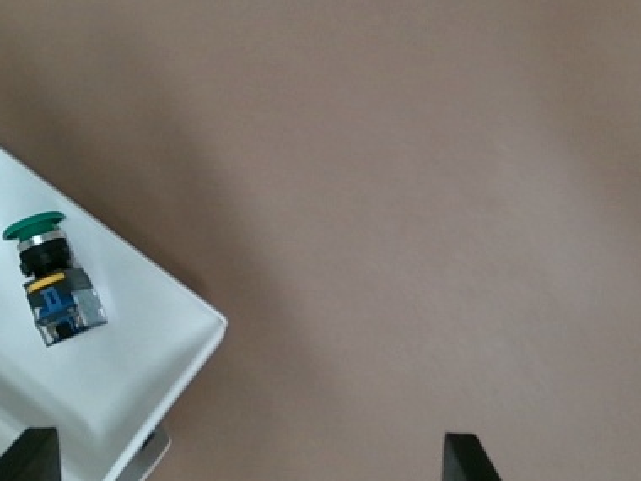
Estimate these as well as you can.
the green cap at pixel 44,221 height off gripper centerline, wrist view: 2.7 cm up
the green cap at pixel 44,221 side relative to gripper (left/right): left
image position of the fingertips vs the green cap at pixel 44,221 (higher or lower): lower
